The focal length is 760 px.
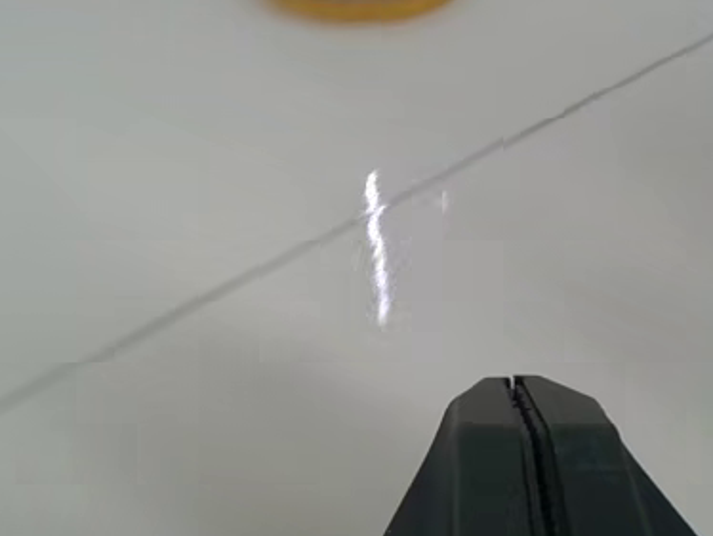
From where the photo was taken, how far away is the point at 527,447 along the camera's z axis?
0.071 metres

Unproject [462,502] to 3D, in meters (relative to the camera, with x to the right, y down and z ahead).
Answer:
(0.009, 0.021, 0.064)

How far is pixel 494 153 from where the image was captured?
28.6 cm

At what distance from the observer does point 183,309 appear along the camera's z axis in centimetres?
23.7

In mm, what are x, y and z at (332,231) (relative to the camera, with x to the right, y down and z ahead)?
(-7, -12, 260)

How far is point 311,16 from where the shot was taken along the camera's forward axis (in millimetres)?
376

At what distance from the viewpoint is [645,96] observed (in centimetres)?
30.7

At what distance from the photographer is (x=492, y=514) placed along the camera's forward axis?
0.063 meters

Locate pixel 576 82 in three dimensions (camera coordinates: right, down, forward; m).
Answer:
(0.093, -0.078, 0.317)

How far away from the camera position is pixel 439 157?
0.286 m

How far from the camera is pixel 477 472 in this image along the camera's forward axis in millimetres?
67

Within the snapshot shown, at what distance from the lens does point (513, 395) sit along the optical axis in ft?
0.274
